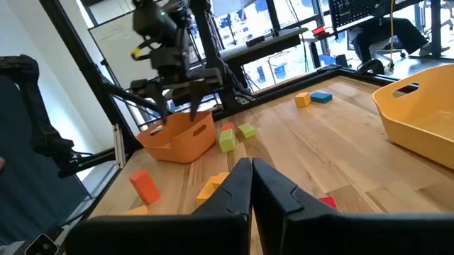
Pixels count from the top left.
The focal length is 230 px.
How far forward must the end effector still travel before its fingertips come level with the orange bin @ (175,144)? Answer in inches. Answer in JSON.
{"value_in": 15.3}
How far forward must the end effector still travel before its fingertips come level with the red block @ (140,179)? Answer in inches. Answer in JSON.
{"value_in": 10.8}
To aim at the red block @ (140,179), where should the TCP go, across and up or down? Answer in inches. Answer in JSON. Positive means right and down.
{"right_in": -7.2, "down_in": 7.3}
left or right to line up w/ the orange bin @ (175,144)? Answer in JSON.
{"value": "left"}
